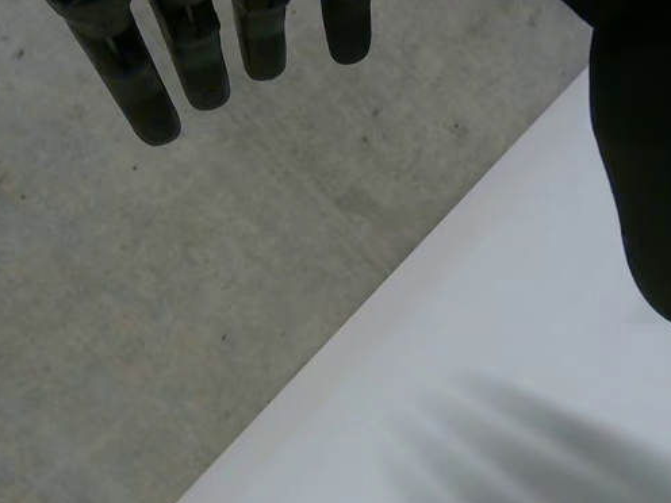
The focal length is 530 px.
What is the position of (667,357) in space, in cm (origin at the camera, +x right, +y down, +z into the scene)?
(15.6, 5.0, 23.9)

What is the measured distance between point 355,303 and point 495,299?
309mm

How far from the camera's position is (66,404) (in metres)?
0.63

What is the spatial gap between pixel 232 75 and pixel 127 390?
0.40 metres

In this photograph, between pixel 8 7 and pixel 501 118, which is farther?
pixel 501 118

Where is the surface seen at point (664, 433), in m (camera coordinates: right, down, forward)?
(0.136, 0.075, 0.210)

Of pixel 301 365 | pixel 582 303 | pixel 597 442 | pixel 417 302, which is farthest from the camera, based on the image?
pixel 301 365

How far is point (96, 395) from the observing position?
0.63m

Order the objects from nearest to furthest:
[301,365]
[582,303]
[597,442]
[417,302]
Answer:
1. [597,442]
2. [582,303]
3. [417,302]
4. [301,365]

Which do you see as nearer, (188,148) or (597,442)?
(597,442)

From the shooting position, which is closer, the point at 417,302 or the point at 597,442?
the point at 597,442

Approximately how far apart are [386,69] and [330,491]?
54.0 cm

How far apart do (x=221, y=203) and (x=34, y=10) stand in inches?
11.63

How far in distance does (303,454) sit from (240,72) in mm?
460

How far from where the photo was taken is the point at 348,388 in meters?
0.51

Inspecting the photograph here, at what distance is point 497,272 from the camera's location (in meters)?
0.45

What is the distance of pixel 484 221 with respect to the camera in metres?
0.58

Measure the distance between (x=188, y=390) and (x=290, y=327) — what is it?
145 millimetres

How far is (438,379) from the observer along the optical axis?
38.7 cm

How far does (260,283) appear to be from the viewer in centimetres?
67.7

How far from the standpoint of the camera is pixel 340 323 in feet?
2.29

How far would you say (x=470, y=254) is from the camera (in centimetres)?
53.6

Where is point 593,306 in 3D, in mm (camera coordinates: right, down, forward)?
(156, 33, 312)
